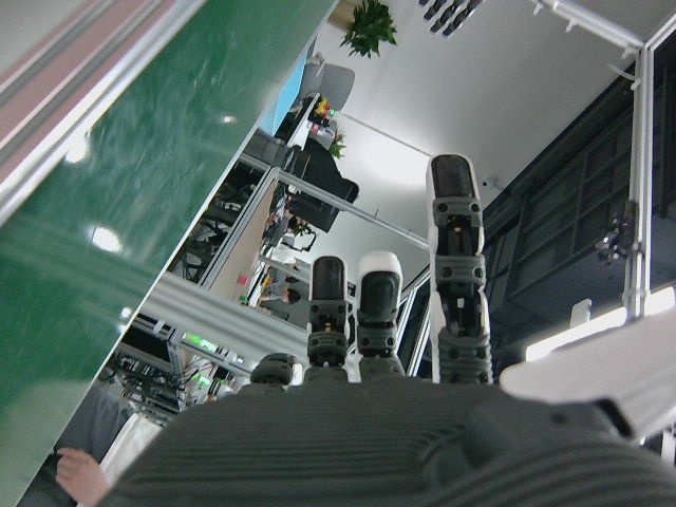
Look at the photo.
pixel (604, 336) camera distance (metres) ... 0.081
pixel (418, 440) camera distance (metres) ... 0.077
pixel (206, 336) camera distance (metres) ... 0.656
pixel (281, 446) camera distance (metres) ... 0.078
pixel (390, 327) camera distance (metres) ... 0.210
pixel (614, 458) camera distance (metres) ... 0.061
